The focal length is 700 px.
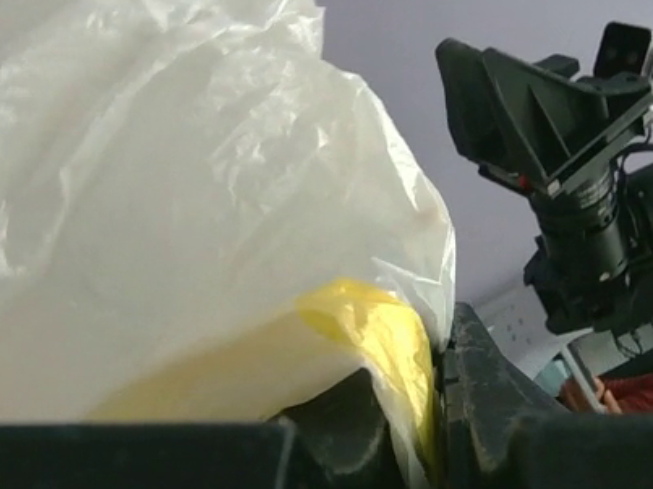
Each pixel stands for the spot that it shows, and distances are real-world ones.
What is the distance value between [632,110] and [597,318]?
0.585 ft

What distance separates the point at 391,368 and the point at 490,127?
0.339 meters

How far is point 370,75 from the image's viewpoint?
2.462 feet

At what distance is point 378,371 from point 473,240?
77.6 cm

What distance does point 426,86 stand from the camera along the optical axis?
0.751 meters

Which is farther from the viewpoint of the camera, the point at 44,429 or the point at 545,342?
the point at 545,342

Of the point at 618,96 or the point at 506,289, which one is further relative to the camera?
the point at 506,289

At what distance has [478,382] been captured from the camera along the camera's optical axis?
0.089 meters

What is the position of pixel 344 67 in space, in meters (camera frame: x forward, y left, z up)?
(0.747, -0.021, 0.189)

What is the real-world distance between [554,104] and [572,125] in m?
0.019

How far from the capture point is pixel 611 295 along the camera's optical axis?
19.11 inches

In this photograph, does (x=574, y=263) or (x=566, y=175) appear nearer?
(x=566, y=175)

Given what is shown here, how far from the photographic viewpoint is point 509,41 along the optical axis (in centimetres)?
72.4

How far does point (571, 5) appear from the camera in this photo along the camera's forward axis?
2.304ft

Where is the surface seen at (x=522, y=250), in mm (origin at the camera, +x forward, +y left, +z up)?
(857, -247, -7)

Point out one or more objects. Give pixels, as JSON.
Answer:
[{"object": "film", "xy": [80, 164]}]

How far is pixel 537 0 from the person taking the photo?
701mm

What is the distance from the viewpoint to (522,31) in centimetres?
71.8
